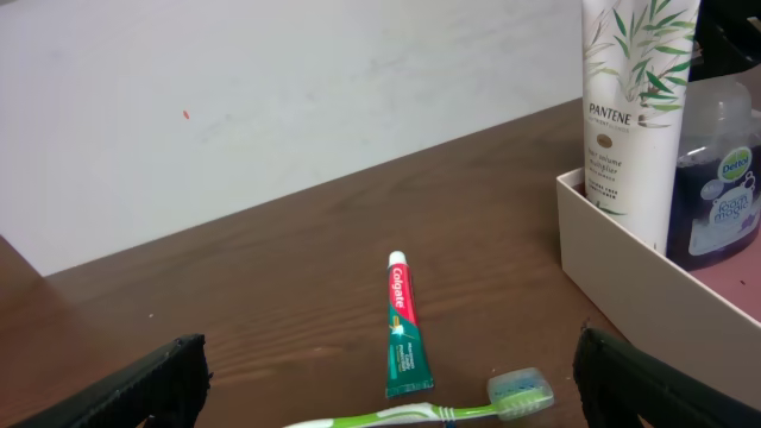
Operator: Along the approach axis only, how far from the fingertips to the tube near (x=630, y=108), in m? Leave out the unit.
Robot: 0.14
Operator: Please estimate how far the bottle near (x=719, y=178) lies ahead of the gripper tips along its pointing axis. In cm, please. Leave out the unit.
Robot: 16
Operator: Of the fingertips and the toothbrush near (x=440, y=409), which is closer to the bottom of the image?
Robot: The toothbrush near (x=440, y=409).
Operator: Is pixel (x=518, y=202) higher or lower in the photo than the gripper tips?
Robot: Higher.
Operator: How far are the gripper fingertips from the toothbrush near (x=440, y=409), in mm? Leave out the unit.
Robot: 182
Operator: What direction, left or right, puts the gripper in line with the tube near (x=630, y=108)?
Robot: right
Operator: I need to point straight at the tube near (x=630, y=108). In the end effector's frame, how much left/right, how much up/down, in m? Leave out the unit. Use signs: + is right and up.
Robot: 0.13, 0.03
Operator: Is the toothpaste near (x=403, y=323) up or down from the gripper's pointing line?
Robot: down
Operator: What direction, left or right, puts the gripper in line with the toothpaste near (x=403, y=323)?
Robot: right
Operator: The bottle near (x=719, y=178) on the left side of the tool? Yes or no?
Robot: No.
